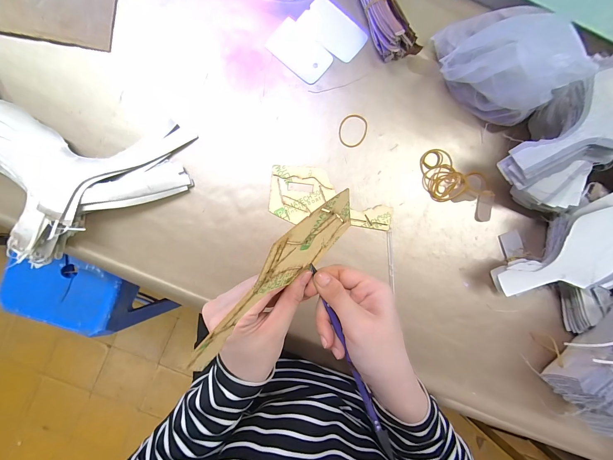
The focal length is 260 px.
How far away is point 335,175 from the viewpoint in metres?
0.359

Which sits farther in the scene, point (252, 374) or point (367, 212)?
point (367, 212)

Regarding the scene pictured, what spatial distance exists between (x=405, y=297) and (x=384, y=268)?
0.051m

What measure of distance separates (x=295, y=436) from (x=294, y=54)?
449 millimetres

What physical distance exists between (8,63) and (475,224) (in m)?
0.653

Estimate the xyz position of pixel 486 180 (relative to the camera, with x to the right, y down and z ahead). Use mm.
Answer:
(251, -70, 368)

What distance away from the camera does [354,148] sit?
0.361 meters

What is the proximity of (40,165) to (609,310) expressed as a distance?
2.404 ft

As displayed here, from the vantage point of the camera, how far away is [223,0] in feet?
1.153

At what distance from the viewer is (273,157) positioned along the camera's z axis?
1.165 feet

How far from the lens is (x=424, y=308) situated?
0.367 m

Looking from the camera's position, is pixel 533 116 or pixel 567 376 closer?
pixel 567 376

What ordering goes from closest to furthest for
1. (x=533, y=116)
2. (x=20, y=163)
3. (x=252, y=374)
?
(x=252, y=374)
(x=20, y=163)
(x=533, y=116)

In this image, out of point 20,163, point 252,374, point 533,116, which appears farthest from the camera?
point 533,116

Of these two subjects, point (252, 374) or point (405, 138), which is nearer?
point (252, 374)

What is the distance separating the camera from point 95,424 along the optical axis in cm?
107.6

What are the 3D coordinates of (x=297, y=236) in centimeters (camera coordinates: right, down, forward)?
(-0.6, 0.5, 18.5)

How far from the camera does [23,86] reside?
34.0 centimetres

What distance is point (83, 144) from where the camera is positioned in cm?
34.3

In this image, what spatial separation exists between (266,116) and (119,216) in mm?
238

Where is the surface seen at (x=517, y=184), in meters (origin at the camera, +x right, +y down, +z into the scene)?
(0.257, -0.056, 0.320)

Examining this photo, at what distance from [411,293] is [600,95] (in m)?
0.297

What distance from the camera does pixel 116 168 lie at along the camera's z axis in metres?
0.337
